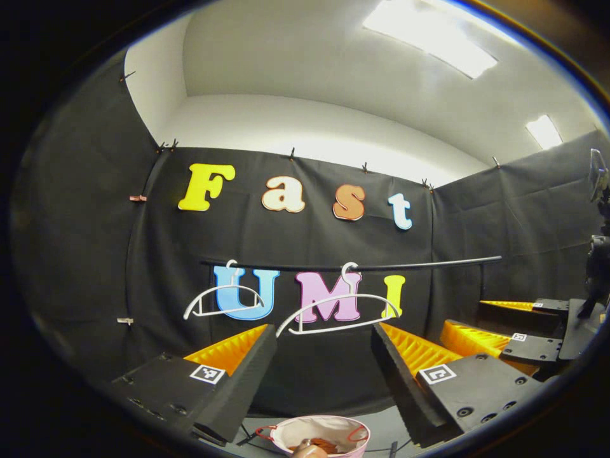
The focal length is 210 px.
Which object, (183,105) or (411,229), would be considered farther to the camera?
(183,105)

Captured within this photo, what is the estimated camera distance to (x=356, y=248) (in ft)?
3.488

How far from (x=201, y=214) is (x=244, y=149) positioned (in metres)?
0.530

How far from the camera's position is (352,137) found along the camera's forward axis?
5.779 ft

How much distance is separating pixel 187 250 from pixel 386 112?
242.0 centimetres

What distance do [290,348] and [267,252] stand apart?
0.547 m

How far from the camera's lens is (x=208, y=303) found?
32.18 inches

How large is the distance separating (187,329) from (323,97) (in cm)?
253.1

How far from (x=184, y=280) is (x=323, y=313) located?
69.9cm

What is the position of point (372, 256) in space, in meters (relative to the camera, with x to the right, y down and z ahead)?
(0.367, 0.170, 1.066)

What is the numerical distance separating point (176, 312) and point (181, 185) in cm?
74.7

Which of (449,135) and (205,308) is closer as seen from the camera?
(205,308)

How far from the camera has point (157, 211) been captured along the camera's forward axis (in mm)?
884

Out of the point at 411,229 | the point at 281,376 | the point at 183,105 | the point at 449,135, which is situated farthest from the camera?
the point at 449,135

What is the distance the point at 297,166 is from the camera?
115.9cm

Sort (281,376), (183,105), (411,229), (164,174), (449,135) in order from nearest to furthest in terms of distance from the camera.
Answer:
1. (281,376)
2. (164,174)
3. (411,229)
4. (183,105)
5. (449,135)

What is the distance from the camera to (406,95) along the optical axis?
4.905 ft

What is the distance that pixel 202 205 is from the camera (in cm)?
95.0

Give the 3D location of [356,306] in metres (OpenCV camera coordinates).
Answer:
(0.261, 0.459, 0.957)

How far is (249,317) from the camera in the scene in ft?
2.755

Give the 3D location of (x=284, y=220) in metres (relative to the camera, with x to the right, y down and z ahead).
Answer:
(-0.102, -0.049, 1.029)

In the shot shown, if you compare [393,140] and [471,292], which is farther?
[393,140]

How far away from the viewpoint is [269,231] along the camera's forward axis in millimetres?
992
